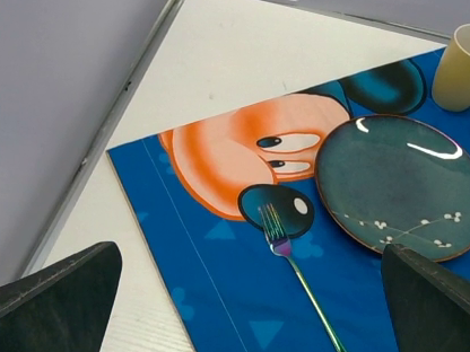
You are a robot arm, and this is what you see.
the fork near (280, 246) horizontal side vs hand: Right.
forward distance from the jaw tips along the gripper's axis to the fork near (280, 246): 18.7 centimetres.
